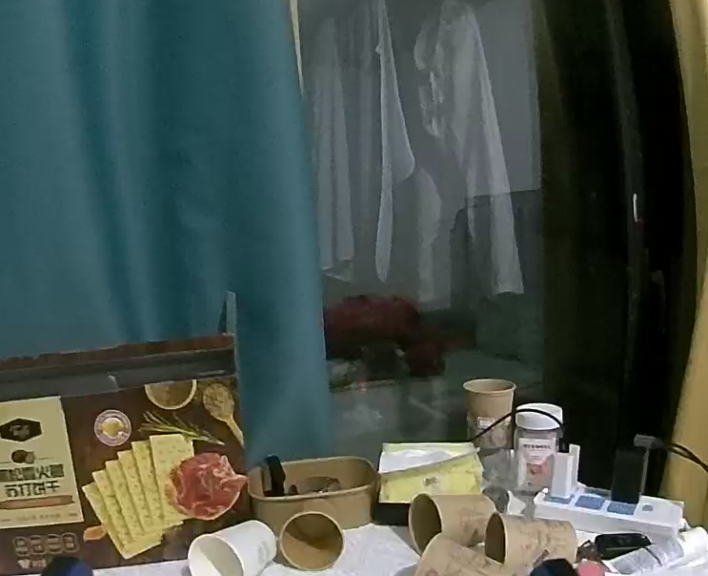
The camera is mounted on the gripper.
The Euclidean distance from the power strip at [614, 509] to point [673, 87] measures 88.0 cm.
Behind point [434, 547], at a greater camera distance, sits the power strip at [614, 509], by 12.0 cm.
Point [492, 153] is at a depth of 133.9 cm.
From the viewpoint of this photo, point [546, 219] is 137.8 cm away.
As the crow flies, point [546, 219] to point [216, 301] is 93.3 cm.
Of point [145, 312] and point [673, 87], the more distant from the viewpoint is point [673, 87].
From the viewpoint of this photo, point [506, 385] is 80.4 cm away.
Seen from the camera, point [216, 301] lies at a depth of 72.8 cm.
